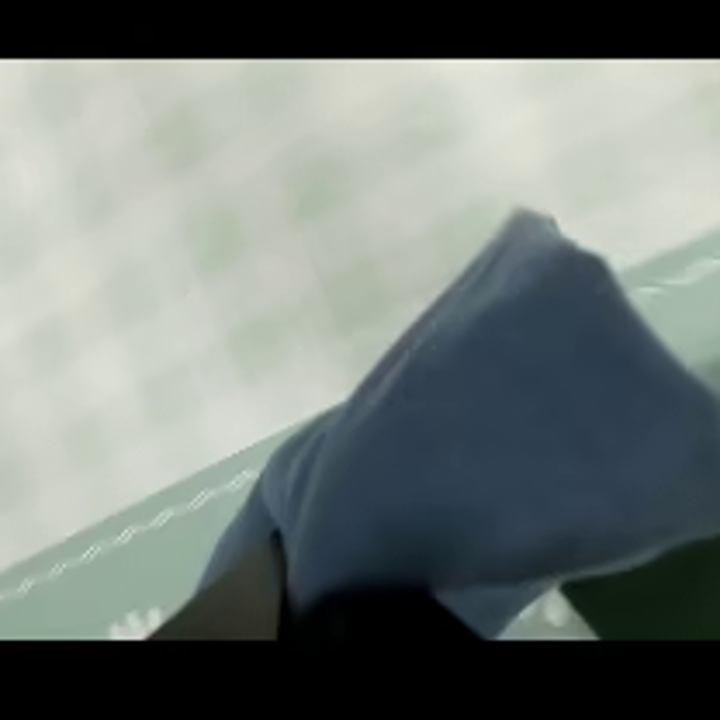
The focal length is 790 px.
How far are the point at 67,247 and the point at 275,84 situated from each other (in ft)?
0.660

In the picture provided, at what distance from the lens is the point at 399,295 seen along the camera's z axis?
54.3 cm

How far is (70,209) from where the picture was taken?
0.597 m

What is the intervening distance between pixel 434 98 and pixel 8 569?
1.608 feet

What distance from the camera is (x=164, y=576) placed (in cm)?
59.8

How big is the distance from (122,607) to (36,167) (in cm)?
34.8

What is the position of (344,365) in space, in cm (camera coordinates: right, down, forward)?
(-1.1, 0.4, 55.5)

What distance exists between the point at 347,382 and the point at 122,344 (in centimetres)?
18.1

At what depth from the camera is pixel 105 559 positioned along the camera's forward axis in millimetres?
610

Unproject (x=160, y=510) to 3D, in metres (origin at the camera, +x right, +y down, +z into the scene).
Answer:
(-0.152, 0.116, 0.596)

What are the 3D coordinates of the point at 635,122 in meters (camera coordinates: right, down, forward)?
(0.164, -0.141, 0.496)

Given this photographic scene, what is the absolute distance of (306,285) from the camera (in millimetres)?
558

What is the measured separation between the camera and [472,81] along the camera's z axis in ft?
1.704

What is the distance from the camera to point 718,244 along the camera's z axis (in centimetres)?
48.7

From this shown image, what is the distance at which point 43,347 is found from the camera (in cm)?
61.2

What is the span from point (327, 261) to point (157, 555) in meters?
0.261

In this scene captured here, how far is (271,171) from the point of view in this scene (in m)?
0.559

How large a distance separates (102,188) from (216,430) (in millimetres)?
201
